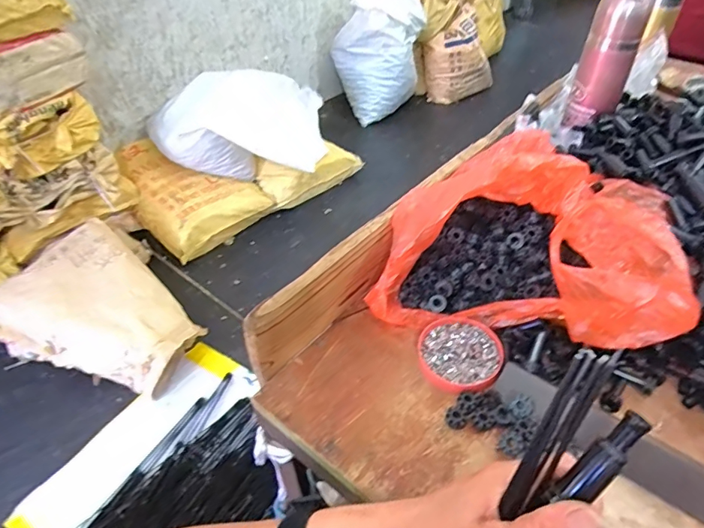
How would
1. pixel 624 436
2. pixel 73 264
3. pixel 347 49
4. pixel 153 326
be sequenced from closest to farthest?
pixel 624 436 < pixel 153 326 < pixel 73 264 < pixel 347 49

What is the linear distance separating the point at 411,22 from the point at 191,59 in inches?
40.98

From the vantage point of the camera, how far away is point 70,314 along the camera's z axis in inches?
55.68

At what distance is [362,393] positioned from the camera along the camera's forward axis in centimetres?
44.0

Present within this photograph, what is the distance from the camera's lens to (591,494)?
235 mm

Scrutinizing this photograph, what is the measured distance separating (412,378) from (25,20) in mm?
1637

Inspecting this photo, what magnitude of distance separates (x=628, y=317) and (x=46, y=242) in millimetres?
1802

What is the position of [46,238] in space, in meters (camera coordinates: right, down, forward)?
(-1.043, -0.088, 1.647)

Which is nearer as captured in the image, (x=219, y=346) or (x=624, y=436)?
(x=624, y=436)

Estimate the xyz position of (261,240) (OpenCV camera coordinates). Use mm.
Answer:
(-360, -94, 1894)

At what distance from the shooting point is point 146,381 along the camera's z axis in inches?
51.42

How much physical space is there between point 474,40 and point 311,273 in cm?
253.0

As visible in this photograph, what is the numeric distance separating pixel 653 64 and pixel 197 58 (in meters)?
1.954

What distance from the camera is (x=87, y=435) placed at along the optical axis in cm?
127.4

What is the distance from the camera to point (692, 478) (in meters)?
0.343

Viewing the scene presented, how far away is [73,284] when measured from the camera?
1.470 m

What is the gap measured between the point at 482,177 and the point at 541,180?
7.0cm

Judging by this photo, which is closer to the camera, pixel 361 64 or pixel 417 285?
pixel 417 285

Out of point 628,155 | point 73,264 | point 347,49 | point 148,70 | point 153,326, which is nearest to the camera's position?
point 628,155

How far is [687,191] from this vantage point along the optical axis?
1.595 ft

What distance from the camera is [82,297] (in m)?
1.451

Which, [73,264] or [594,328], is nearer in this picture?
[594,328]

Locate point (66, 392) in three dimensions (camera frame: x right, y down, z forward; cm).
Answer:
(-81.6, 36.9, 138.1)
